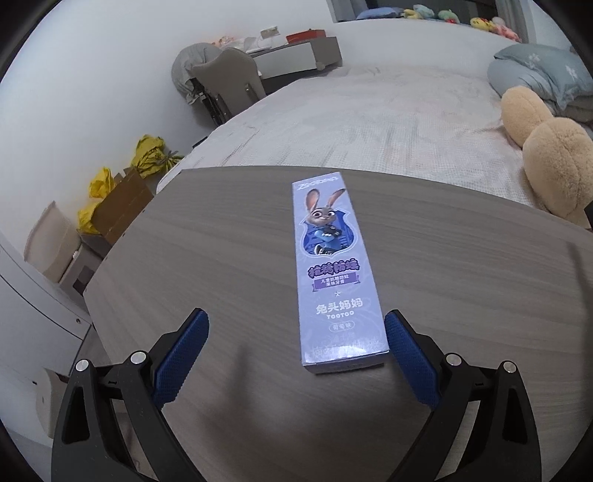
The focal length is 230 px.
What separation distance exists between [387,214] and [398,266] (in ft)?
0.179

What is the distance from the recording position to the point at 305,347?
0.358 feet

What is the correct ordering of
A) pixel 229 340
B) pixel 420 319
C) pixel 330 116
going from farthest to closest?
pixel 330 116, pixel 229 340, pixel 420 319

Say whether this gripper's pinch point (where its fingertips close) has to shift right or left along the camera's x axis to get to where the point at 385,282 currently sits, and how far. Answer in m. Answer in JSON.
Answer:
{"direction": "right", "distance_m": 0.062}

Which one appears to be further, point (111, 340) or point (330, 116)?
point (330, 116)

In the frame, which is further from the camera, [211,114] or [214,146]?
[211,114]

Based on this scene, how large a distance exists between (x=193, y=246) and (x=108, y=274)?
0.605ft

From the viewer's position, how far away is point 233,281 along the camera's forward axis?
0.613 feet

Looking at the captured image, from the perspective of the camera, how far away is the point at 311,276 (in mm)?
134

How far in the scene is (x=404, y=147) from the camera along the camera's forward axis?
0.412 metres

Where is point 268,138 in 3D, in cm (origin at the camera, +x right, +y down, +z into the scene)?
(-8.1, -31.6, 59.6)

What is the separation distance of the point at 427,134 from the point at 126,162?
1.633 meters

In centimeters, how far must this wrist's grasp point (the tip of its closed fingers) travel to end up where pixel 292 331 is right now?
2.6

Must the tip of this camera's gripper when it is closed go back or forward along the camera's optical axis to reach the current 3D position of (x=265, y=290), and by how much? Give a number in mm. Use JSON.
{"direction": "forward", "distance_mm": 42}

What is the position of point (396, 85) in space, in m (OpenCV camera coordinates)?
(0.442, -0.723, 0.743)

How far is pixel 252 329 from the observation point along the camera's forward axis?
6.08 inches

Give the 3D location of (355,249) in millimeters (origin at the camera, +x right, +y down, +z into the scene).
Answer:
(36, 1, 137)

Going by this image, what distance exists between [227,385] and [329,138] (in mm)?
535

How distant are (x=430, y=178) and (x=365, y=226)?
25.7 cm

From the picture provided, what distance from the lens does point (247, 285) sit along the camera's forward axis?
0.180m

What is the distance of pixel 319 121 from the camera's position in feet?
1.953

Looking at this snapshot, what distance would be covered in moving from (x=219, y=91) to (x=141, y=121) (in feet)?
1.956

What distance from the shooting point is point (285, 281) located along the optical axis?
17.3cm

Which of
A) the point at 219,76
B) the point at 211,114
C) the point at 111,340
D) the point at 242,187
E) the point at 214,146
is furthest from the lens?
the point at 211,114

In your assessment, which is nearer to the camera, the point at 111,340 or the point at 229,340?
the point at 229,340

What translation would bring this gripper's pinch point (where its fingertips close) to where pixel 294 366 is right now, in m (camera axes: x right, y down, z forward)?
(-0.002, 0.040, 0.000)

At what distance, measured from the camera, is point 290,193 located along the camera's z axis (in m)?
0.241
